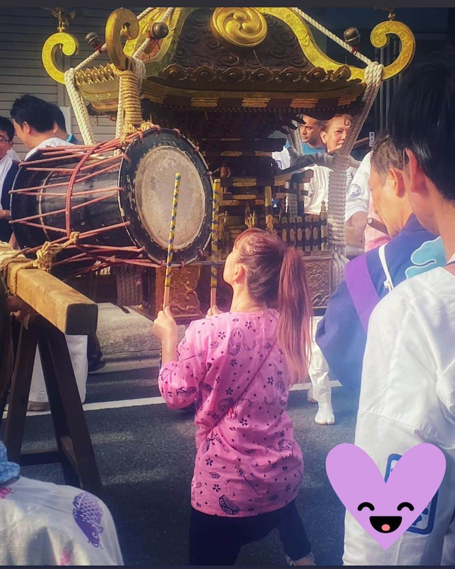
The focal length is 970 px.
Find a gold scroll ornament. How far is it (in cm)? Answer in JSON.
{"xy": [118, 30], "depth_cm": 422.3}
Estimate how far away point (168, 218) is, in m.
4.56
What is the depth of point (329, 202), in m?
4.77
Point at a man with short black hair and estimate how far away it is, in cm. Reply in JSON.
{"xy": [38, 138], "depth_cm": 490.1}
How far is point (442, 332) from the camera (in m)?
3.21
